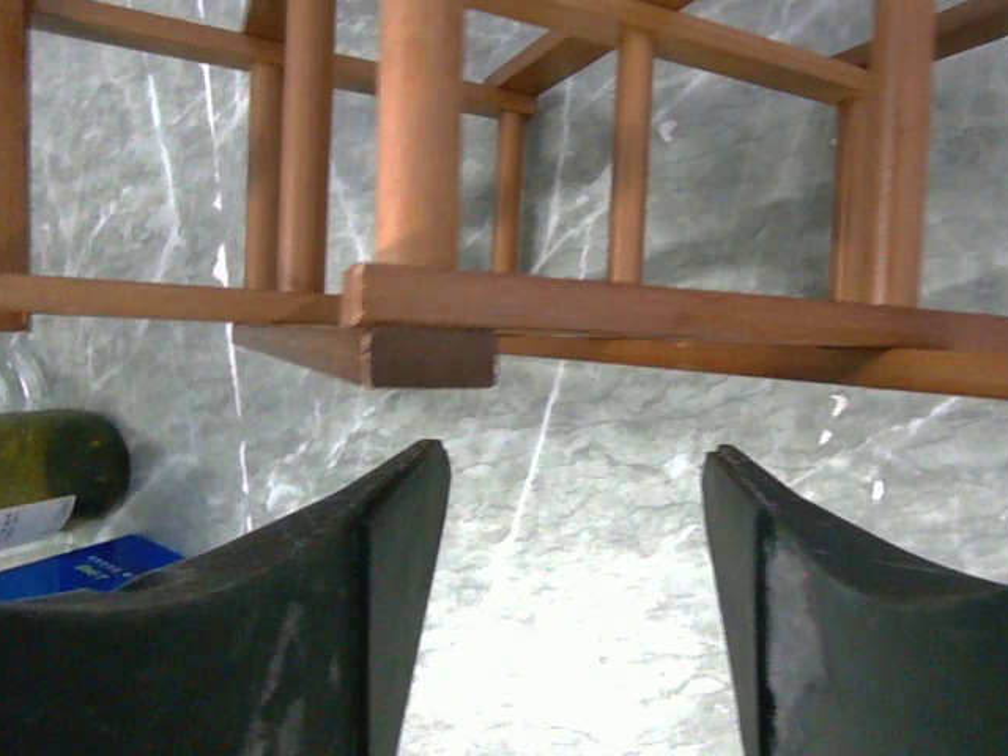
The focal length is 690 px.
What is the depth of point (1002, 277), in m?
0.28
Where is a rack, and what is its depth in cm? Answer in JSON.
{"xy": [419, 323], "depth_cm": 10.6}
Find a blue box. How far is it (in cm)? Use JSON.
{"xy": [104, 566], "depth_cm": 37.0}
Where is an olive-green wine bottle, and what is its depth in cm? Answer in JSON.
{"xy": [25, 473], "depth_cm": 35.4}
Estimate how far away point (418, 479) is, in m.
0.13
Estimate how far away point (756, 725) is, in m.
0.10
